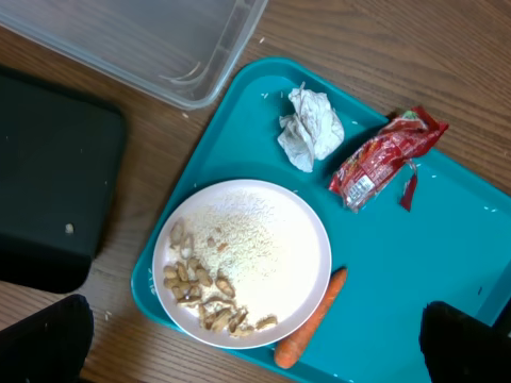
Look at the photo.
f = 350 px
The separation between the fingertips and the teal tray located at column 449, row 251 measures 39.1 centimeters.
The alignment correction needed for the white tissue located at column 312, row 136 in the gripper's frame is 5.2 centimeters right and 2.4 centimeters down.
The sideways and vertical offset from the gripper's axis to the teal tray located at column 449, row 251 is 22.9 centimeters right and 17.1 centimeters down.
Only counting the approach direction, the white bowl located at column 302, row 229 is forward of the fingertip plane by 24.4 centimeters.
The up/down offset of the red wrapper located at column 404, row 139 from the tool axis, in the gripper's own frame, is 3.3 centimeters down.
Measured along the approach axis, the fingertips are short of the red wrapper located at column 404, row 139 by 26.6 centimeters.
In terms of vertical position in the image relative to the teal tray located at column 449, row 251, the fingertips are further down.
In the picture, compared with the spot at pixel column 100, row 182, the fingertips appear lower.
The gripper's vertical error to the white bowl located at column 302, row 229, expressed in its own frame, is 12.6 centimeters down.
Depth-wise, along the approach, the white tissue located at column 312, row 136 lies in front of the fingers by 24.5 centimeters.
